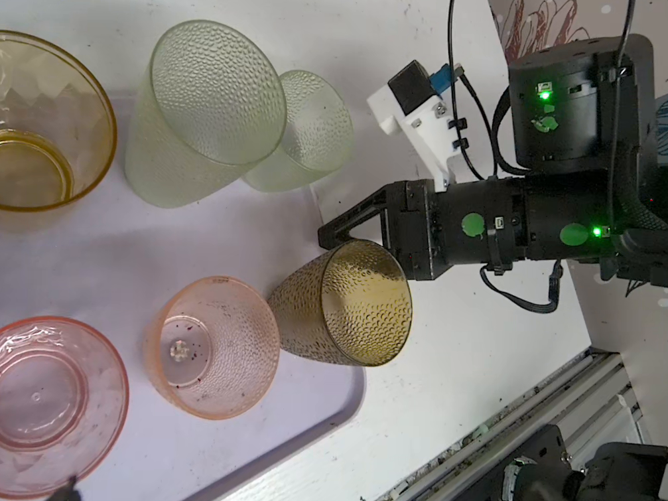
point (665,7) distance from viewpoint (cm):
57.3
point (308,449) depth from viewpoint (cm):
35.6
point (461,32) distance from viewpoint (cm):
61.4
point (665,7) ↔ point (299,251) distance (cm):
54.1
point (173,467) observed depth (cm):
29.0
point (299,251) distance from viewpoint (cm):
38.5
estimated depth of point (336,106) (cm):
34.0
